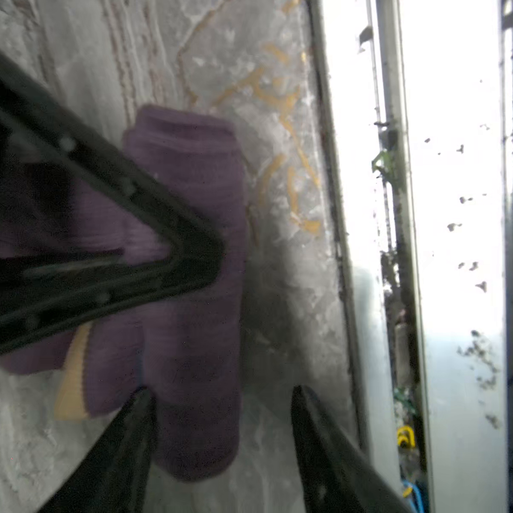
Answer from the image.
<question>Estimate depth: the purple ribbed sock near column 198, row 342. A rough figure will do. Say it as you would aloud.</question>
<answer>Nine centimetres</answer>
